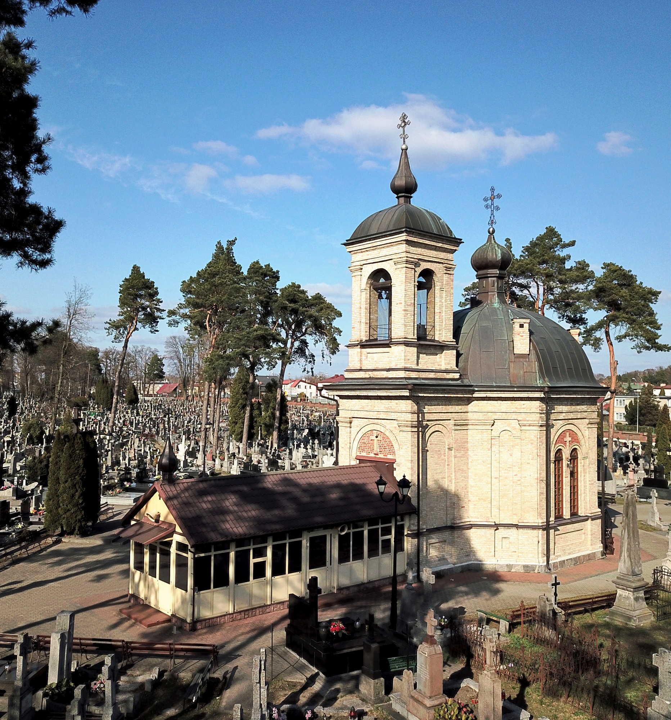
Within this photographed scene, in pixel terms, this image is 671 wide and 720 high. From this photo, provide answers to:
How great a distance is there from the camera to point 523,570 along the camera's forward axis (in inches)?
709

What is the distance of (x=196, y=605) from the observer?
12898 millimetres

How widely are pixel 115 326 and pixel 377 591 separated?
38.5 metres

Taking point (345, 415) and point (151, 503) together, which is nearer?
point (151, 503)

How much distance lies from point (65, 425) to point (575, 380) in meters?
21.7

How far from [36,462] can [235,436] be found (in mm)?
16228

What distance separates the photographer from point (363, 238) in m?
19.0

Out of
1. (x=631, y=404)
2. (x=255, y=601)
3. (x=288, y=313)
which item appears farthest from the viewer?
(x=631, y=404)

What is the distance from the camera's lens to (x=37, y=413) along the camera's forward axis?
54844 mm

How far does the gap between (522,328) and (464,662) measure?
10.8 m

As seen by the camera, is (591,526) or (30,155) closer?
(30,155)

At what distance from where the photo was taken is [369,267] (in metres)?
19.1

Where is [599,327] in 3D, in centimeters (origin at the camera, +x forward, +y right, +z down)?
(3666, 1633, -204)

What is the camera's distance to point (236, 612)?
13.5 meters

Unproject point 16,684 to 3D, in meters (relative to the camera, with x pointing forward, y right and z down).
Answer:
(9.05, -4.88, 4.96)

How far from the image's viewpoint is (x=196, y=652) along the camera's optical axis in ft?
37.1

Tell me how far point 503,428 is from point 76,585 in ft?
43.0

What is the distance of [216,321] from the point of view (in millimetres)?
43062

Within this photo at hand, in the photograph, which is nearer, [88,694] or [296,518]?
[88,694]

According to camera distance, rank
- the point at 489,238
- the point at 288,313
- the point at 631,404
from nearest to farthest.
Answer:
the point at 489,238, the point at 288,313, the point at 631,404

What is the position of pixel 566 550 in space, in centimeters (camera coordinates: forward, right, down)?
(1892, 739, 610)

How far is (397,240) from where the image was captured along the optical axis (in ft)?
59.3

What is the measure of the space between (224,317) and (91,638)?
2989cm
